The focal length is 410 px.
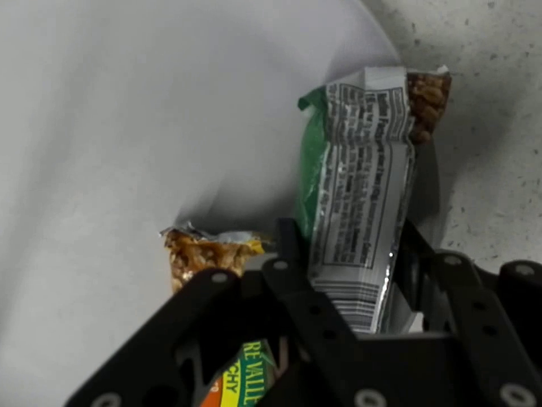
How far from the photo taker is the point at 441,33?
0.575ft

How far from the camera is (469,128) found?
188 millimetres

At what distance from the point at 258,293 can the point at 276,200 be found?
0.074 m

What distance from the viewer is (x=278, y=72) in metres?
0.173

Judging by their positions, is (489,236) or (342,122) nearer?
(342,122)

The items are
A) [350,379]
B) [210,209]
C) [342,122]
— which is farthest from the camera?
[210,209]

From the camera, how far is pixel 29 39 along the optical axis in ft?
0.541

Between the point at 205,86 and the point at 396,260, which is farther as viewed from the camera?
the point at 205,86

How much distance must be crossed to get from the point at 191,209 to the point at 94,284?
6.1 centimetres

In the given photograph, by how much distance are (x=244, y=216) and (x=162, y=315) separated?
0.306ft

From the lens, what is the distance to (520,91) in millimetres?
184

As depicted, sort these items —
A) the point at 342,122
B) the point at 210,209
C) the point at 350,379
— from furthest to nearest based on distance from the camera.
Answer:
1. the point at 210,209
2. the point at 342,122
3. the point at 350,379

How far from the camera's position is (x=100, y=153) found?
0.592 ft

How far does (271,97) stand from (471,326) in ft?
0.397

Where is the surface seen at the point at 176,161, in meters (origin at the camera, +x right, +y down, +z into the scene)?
(-0.042, -0.019, 0.183)

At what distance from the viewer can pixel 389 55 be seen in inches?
6.35

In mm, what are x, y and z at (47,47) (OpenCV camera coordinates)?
(-91, -63, 166)

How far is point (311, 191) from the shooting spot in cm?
14.2

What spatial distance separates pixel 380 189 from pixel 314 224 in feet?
0.084

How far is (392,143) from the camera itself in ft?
0.456

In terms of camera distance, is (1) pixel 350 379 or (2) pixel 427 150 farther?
(2) pixel 427 150

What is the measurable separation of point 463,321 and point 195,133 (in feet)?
0.426

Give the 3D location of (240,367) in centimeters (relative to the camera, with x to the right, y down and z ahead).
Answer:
(-1.4, 7.3, 18.5)
